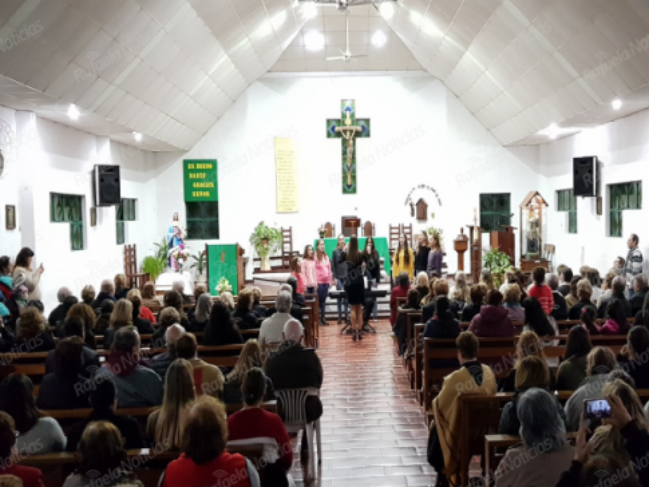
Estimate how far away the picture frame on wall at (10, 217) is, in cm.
1089.1
